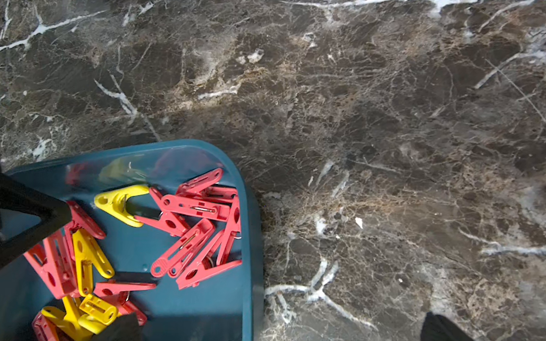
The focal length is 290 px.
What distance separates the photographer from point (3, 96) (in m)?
0.368

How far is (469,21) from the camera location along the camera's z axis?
0.236 m

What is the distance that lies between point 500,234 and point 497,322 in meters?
0.055

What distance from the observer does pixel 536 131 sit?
0.677 ft

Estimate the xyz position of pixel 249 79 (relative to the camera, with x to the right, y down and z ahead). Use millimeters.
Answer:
(-23, -84, 280)

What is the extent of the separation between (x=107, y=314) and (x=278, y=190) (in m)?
0.177

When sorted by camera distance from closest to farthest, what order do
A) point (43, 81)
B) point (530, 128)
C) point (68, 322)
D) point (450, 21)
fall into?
point (530, 128)
point (450, 21)
point (68, 322)
point (43, 81)

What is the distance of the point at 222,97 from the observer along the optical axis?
0.283 meters

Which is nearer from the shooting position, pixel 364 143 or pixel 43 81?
pixel 364 143

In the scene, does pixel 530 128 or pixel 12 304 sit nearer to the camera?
pixel 530 128

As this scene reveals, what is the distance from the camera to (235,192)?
253mm

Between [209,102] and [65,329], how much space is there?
0.228 metres

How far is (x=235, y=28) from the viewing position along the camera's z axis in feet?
0.973

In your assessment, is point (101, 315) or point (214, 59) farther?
point (214, 59)

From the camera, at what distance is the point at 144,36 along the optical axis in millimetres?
327

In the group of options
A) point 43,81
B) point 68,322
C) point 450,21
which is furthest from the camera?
point 43,81

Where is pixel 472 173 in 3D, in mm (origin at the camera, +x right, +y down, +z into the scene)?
(151, 2, 212)

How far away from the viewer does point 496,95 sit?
218 mm

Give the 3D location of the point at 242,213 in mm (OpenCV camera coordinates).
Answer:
(-19, 26, 185)

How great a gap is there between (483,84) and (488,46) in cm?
3.3

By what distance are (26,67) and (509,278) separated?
544 millimetres

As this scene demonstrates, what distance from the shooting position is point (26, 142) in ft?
1.112

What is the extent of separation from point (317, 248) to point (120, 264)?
0.183 m
